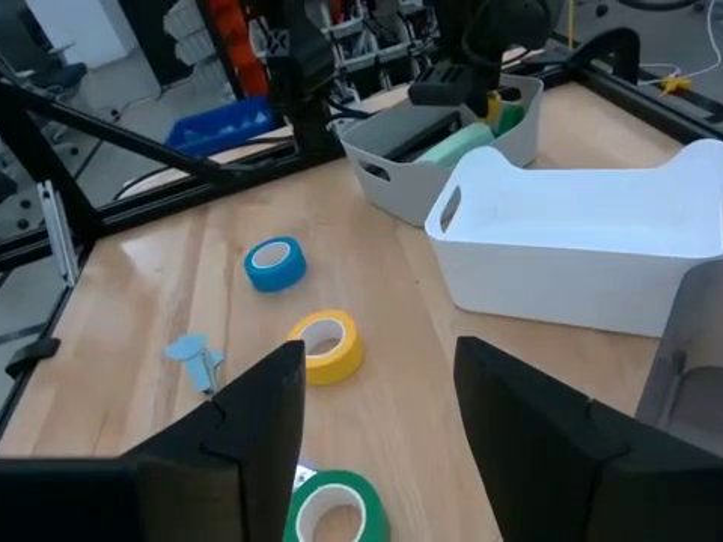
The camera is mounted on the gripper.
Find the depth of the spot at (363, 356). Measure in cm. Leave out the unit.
40.3
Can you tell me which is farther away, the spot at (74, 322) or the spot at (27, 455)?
spot at (74, 322)
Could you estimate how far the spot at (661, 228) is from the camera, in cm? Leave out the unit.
41.2
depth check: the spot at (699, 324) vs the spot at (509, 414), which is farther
spot at (699, 324)
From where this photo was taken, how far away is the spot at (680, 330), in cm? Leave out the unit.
27.4
